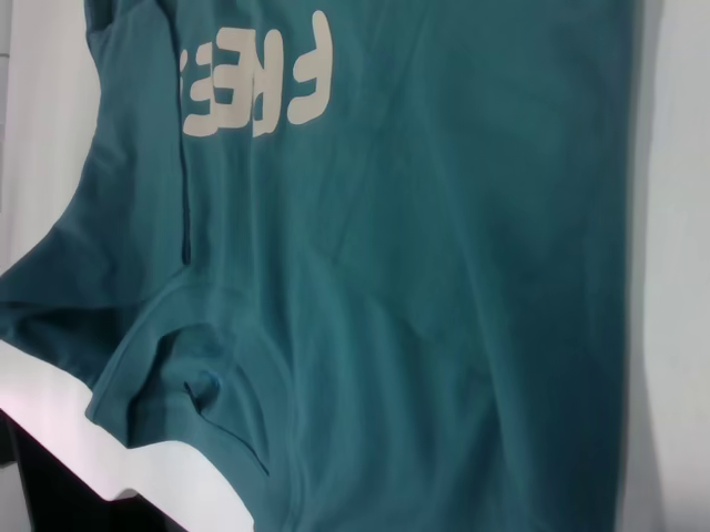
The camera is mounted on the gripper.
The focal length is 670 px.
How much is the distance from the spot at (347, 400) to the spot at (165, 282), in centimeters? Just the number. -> 18.7
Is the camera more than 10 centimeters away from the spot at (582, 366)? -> yes
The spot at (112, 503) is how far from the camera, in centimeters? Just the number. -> 50.7
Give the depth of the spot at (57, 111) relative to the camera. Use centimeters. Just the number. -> 66.7
